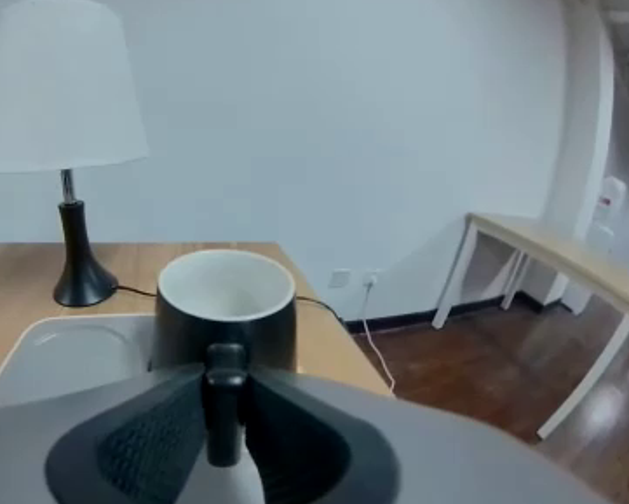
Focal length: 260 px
1. The spot at [356, 161] or the spot at [307, 356]: which one is farther away from the camera?
The farther one is the spot at [356, 161].
2. Looking at this photo, what's the depth of the spot at [431, 129], in mm?
Maybe 1125 mm.
3. Estimate the real-world distance between the spot at [373, 18] and the spot at [314, 107]. [mm]
About 449 mm.
4. Could you estimate how far the spot at [460, 211] is from the camera, in mm?
The depth is 1387 mm.
5. camera to the spot at [314, 107] distance pls
[mm]
896 mm, roughly.
6. Give me the depth of the spot at [373, 18]. [mm]
Close to 841 mm.
7. From this vantage point, how far off is the spot at [358, 150], in mm?
Roughly 1028 mm.
8. Length of the straight line joining the spot at [460, 211] and the spot at [307, 356], in mm?
The distance is about 1361 mm.
